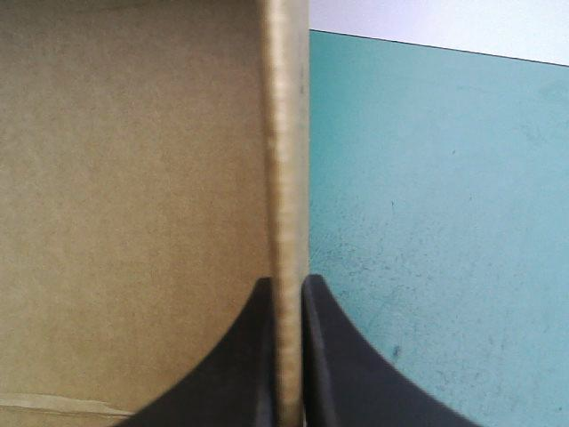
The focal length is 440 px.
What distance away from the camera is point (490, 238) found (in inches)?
16.70

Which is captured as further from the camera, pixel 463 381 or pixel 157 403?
pixel 463 381

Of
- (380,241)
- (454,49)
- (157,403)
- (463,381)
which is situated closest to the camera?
(157,403)

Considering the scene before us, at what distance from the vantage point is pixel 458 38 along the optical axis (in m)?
0.53

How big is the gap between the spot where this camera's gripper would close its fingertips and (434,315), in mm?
322

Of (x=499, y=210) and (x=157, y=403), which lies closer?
(x=157, y=403)

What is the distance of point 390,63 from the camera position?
536 mm

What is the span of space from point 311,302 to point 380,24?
525 mm

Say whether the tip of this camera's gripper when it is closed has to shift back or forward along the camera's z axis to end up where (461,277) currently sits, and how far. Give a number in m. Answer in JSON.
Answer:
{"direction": "forward", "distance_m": 0.291}

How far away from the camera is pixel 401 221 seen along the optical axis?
447 mm

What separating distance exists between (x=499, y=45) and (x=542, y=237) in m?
0.23

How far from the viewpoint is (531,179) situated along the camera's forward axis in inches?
17.43

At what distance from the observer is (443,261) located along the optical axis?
42.3 cm

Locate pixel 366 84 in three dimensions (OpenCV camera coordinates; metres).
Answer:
(0.100, -0.130, 0.529)

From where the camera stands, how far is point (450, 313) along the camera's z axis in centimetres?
40.1

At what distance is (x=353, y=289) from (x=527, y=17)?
37.4 cm

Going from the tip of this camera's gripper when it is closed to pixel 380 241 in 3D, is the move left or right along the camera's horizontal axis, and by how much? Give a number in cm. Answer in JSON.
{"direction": "right", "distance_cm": 9.6}

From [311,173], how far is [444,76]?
0.19m

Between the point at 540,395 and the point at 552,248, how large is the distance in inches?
5.11

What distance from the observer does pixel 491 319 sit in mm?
394

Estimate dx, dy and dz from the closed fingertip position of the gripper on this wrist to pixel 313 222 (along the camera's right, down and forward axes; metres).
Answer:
(0.030, 0.000, 0.340)

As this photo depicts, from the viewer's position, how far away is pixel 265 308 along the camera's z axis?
9.9 cm

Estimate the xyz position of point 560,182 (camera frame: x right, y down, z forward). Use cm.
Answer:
(27.2, -1.0, 43.6)

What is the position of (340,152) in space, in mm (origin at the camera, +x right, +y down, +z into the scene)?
(64, -45, 493)

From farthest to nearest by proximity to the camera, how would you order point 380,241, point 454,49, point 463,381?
point 454,49, point 380,241, point 463,381

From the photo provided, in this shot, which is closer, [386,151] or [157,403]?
[157,403]

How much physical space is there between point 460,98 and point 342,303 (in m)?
0.27
